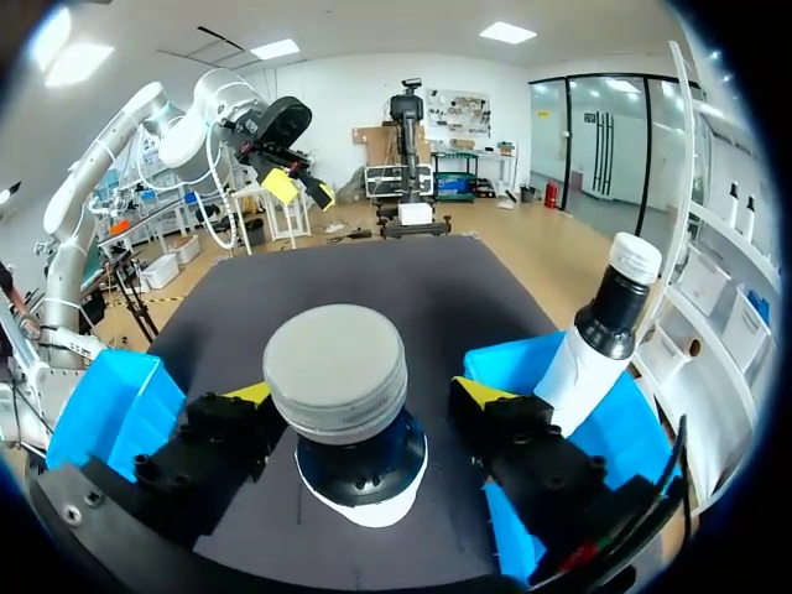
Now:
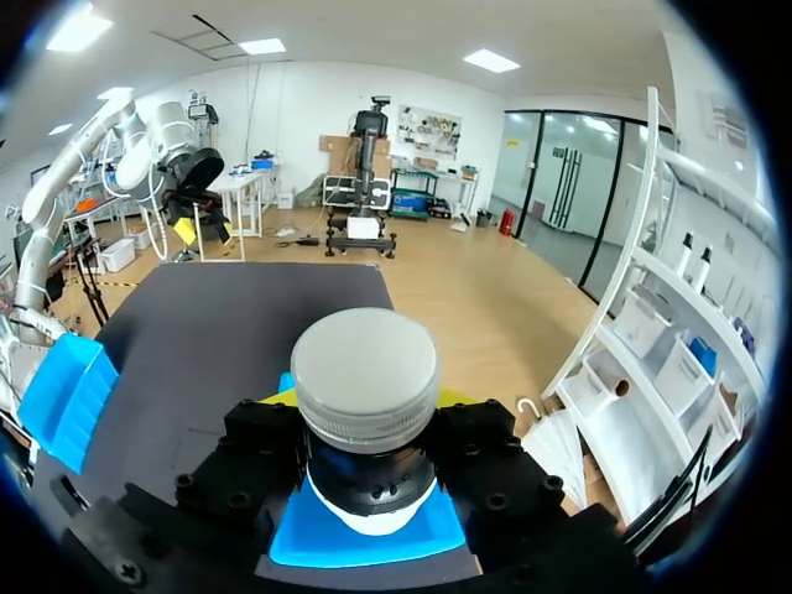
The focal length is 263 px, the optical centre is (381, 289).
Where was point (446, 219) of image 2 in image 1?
[491, 198]
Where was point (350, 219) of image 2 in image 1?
[401, 206]
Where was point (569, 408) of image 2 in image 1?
[645, 376]
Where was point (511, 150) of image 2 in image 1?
[543, 121]
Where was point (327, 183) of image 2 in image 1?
[368, 175]
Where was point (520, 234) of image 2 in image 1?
[565, 206]
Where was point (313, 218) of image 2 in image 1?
[360, 211]
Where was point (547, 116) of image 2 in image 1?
[571, 83]
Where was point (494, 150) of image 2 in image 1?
[526, 123]
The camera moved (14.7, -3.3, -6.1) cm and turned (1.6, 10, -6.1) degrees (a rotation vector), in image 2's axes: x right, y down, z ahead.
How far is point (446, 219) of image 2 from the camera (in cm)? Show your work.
Match in image 1: (491, 198)
Lens distortion: too large to triangulate
Depth by eye ≈ 402.8 cm
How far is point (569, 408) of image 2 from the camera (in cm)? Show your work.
Match in image 1: (645, 376)
Lens distortion: too large to triangulate
Depth by eye ≈ 100.0 cm
